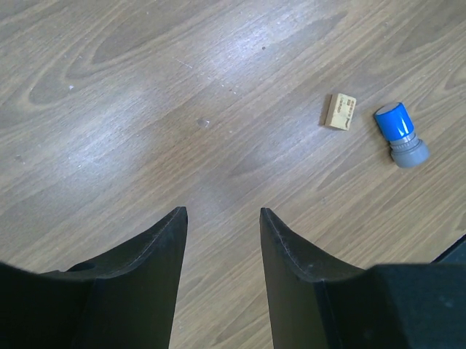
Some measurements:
Sideways distance, fingertips to the block located at [338, 116] (cm)? Return JSON. Count right as positive.
Answer:
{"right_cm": 10.8}
How far forward of the tool tip is the block located at [338, 116], along the tool axis (cm)? Return JSON.
Answer:
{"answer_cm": 14.3}
